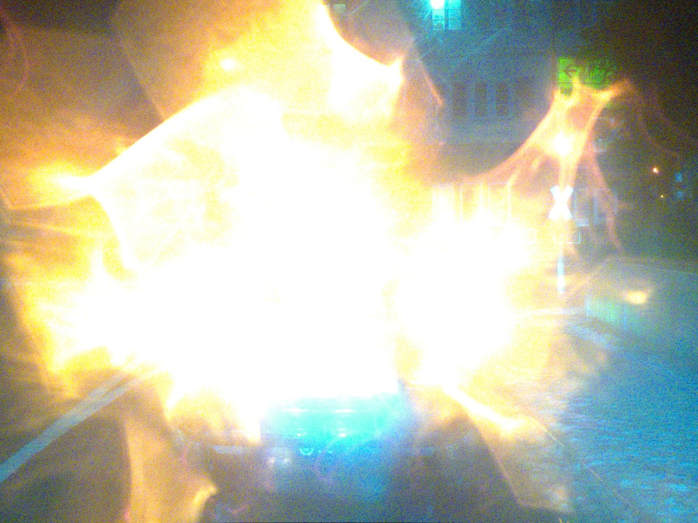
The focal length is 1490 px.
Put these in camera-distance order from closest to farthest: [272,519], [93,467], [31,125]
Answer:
[272,519] < [93,467] < [31,125]

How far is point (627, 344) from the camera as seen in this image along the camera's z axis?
1738 centimetres

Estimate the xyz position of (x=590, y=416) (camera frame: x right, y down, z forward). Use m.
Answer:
(1.80, 1.15, 11.20)

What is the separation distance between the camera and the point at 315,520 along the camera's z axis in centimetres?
791

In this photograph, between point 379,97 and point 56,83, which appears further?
point 56,83

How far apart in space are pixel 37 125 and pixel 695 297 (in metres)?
59.4

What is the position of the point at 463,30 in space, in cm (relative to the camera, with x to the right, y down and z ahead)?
(408, -816, 5325)

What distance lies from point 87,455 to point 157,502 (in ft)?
6.24

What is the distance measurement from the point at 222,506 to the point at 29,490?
4.06ft

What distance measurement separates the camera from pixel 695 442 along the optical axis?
984 centimetres

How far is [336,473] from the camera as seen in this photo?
791cm

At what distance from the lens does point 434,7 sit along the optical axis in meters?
53.3

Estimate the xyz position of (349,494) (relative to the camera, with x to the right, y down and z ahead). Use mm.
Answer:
(3, 1263, 8136)

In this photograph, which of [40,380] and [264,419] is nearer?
[264,419]

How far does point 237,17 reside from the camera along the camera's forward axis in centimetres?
5469

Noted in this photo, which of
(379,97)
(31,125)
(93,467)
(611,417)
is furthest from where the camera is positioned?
(31,125)

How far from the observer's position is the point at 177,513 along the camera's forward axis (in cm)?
791

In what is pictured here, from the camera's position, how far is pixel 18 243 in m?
54.8

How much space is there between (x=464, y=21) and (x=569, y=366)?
39.6 meters

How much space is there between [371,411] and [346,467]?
1.06 feet

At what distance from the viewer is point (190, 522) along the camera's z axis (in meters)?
7.76

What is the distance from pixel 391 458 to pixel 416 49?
46.4 m

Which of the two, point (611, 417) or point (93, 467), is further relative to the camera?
point (611, 417)
